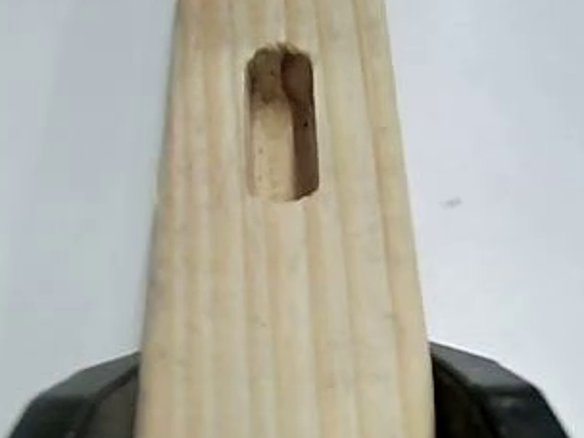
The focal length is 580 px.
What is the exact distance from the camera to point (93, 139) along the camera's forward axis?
0.412 feet

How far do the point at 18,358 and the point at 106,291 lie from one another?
0.019 m

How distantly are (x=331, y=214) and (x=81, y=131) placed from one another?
6.6 centimetres

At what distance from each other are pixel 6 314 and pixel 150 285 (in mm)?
43

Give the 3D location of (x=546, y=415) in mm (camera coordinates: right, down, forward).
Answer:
(30, 23, 64)

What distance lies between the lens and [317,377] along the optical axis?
0.074 metres

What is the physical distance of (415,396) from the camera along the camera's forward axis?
0.073 metres

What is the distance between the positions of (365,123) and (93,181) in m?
0.059

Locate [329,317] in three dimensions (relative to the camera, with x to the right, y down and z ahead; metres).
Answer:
(0.005, 0.014, 0.078)

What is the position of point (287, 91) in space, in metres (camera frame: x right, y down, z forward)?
(-0.001, -0.022, 0.104)

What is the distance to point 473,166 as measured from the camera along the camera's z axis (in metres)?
0.118

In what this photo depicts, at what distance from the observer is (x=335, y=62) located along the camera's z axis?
99 millimetres

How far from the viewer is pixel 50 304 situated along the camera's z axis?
4.32 inches

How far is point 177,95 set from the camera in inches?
3.87

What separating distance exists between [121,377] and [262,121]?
4.8cm

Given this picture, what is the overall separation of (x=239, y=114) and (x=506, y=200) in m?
0.055

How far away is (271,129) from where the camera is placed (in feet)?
0.330

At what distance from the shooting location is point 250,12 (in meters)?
0.104
